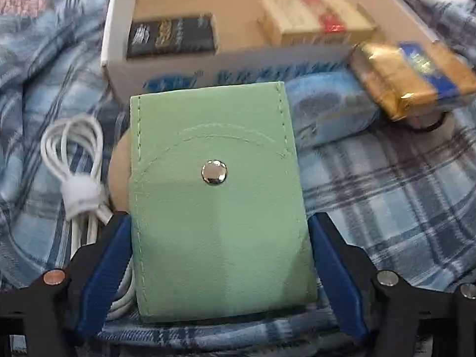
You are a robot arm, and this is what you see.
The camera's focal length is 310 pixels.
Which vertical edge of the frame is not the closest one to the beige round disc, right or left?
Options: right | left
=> right
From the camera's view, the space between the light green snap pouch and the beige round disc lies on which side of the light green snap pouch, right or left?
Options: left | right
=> left
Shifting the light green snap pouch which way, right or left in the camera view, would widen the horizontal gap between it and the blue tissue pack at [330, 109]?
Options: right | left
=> left
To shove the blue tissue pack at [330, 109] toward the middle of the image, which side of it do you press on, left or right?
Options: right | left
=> right
